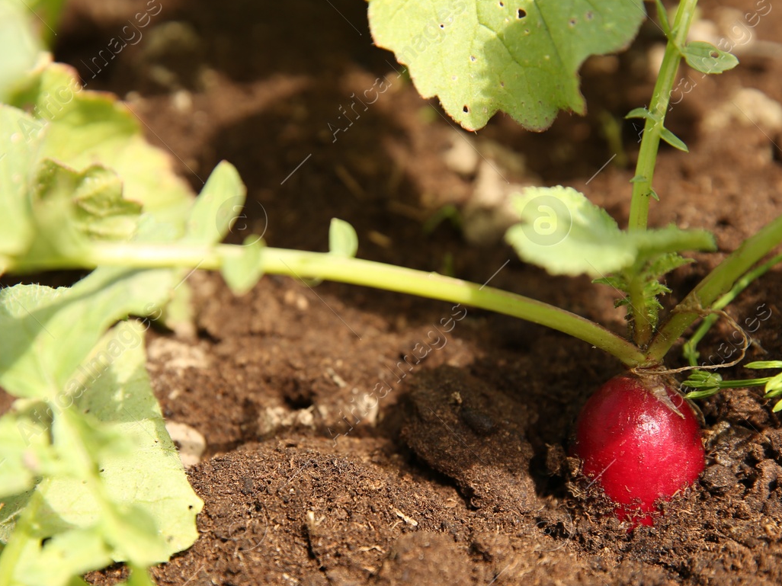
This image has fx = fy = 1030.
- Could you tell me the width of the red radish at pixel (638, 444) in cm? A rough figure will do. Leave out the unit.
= 2
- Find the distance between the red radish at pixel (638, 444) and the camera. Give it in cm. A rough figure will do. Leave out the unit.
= 19
